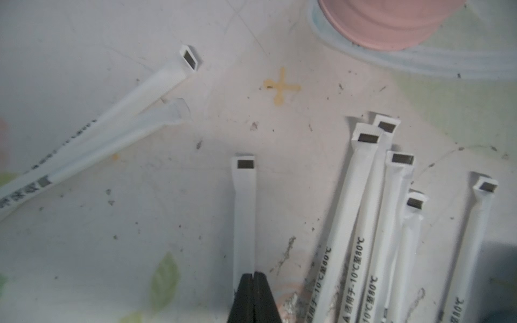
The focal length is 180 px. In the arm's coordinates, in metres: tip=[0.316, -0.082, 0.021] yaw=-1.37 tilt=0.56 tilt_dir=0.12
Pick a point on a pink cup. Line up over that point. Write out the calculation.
Pink cup: at (385, 25)
Where the gripper would land: (251, 266)
Error right in the picture ≈ 0.074 m
Error up in the picture ≈ 0.127 m
Picture right, in the arm's axes = (cos(yaw), sin(yaw)) = (cos(-1.37), sin(-1.37)) = (0.199, -0.980)
Picture up, in the arm's axes = (-sin(yaw), cos(yaw)) = (0.980, 0.199)
Move = error right × picture right + error up × picture up = 0.074 × (0.199, -0.980) + 0.127 × (0.980, 0.199) = (0.139, -0.047) m
Goal = tip + move = (0.316, -0.082) + (0.139, -0.047) = (0.455, -0.129) m
Distance to move = √(0.139² + (-0.047)²) = 0.147 m
Lined up before the move (within 0.02 m)? 0.147 ≥ 0.02, so no
